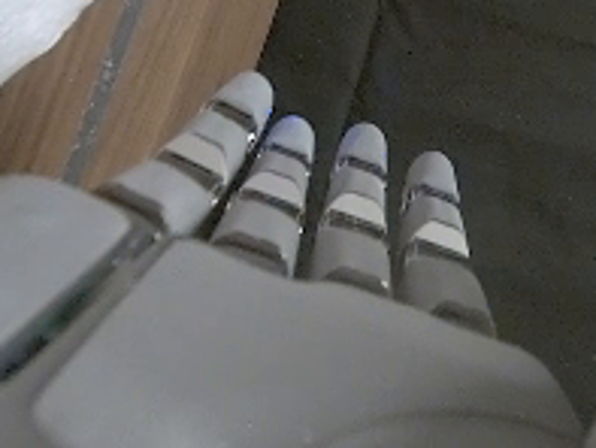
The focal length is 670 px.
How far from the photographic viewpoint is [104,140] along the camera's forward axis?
12.56 inches

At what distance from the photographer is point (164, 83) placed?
36.3 cm

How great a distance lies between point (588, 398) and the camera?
0.552 meters

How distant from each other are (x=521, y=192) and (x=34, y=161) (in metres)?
0.395

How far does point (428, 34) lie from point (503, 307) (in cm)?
22.0

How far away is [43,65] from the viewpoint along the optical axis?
24.6cm

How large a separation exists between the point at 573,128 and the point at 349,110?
7.46 inches

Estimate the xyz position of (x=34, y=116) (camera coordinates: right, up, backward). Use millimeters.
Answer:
(-90, 37, -254)

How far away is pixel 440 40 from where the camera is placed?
0.538 meters

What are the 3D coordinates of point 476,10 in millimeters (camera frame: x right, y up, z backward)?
(151, 166, -533)

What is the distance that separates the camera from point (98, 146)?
316 millimetres

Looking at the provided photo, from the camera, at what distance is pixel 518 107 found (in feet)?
1.759

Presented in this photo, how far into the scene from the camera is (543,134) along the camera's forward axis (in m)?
0.536

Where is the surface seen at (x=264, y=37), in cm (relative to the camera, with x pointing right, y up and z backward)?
(-2.4, 13.8, -53.3)

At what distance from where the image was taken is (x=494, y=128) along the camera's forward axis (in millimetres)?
540

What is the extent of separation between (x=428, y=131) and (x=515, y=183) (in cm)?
8.4
